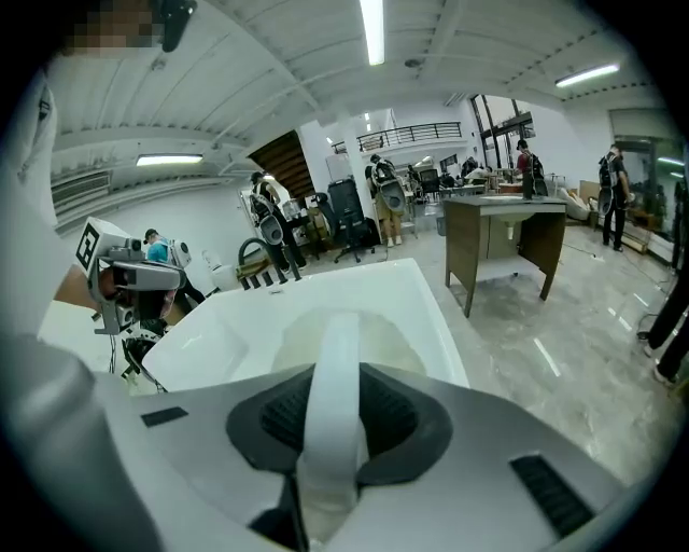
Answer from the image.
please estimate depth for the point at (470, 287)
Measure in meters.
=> I'd say 0.861 m.
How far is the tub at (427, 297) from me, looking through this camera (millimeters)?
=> 438 mm, roughly.
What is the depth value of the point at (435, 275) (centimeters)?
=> Maybe 150.8 cm.
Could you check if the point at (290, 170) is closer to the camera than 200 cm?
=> No.
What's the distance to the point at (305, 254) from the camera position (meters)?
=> Maybe 3.210 m.
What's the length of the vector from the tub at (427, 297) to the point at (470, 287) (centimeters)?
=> Roughly 68.1 cm in a straight line.
